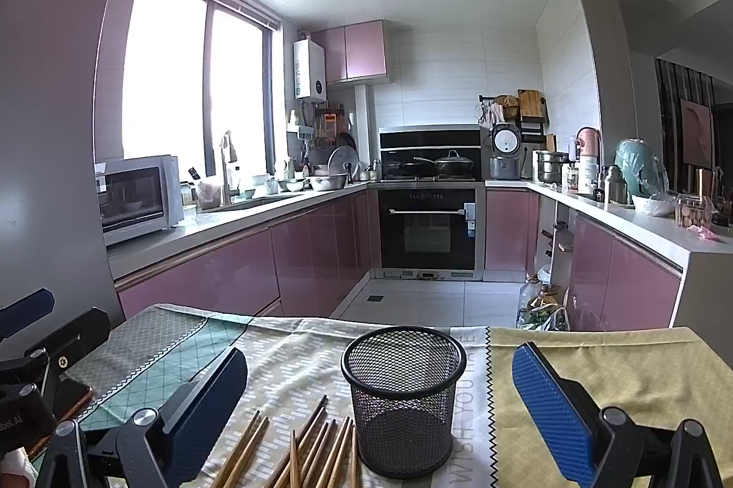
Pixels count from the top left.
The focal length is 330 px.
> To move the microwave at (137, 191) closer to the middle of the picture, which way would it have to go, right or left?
right
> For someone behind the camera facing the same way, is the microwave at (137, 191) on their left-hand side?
yes
